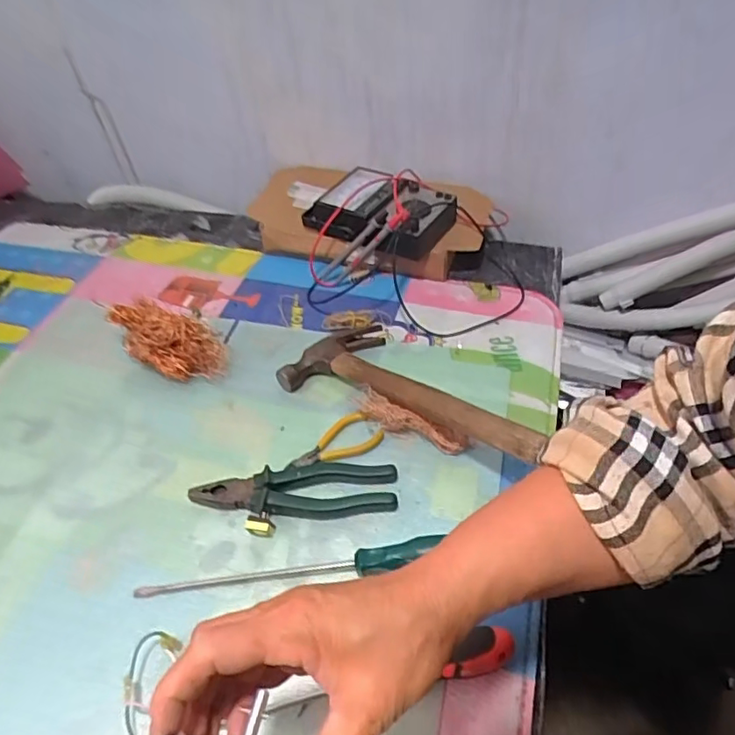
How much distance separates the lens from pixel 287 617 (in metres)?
0.265

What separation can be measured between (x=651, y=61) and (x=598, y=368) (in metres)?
0.426

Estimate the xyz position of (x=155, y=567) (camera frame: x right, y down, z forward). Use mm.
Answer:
(-190, 179, 517)

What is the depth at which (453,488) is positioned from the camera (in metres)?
0.548

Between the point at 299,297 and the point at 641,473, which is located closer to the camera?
the point at 641,473

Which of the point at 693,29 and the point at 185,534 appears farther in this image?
the point at 693,29

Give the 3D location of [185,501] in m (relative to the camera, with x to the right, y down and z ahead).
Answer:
(-0.177, 0.130, 0.558)

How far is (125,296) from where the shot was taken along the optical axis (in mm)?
749

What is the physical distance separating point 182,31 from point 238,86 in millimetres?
89

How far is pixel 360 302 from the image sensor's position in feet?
2.425

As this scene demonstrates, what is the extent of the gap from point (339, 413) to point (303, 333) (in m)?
0.133

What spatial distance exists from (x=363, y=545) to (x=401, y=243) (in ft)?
1.221

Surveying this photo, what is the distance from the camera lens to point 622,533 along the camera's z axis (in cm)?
29.6

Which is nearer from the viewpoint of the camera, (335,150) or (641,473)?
(641,473)

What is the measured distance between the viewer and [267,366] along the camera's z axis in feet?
2.197

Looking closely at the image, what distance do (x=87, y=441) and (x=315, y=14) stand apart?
516 millimetres

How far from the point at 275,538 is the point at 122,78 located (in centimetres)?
68.0

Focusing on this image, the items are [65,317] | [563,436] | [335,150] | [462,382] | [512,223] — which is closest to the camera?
[563,436]

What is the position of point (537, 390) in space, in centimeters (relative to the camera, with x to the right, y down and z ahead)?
(18.7, 2.6, 63.3)

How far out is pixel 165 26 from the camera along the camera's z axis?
724mm

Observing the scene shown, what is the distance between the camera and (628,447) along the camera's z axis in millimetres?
302

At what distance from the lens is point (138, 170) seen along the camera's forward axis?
3.061 ft

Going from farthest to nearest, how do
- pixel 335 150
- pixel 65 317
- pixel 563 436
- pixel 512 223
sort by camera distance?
pixel 512 223
pixel 335 150
pixel 65 317
pixel 563 436
